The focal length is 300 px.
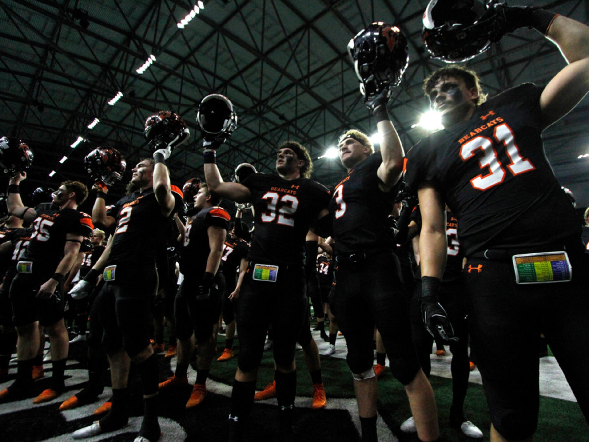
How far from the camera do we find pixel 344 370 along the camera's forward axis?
166 inches

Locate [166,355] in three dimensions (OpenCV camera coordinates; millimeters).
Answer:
(-2201, 2312, 5196)

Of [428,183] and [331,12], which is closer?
[428,183]

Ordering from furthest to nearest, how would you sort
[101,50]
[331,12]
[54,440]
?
[101,50] → [331,12] → [54,440]

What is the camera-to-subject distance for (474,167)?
151 cm

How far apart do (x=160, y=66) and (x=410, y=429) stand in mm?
13638

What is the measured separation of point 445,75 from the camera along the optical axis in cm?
191

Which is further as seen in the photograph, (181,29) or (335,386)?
(181,29)

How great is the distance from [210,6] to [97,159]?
8.27m

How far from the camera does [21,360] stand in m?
3.63

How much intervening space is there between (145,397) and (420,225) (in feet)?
10.5

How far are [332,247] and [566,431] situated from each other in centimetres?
370

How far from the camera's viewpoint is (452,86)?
1834 mm

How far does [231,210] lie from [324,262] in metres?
16.9

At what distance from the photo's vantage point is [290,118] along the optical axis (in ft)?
51.3

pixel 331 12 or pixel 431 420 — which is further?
pixel 331 12

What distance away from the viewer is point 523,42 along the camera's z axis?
9.59m

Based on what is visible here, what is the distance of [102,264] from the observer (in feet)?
10.7

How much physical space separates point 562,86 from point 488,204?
668 millimetres

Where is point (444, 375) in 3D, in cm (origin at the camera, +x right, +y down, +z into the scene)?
(201, 205, 389)

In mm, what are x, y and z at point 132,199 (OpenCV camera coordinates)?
(-1717, -229, 3219)

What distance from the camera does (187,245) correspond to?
3.91 m

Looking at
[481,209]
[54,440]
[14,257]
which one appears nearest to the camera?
[481,209]
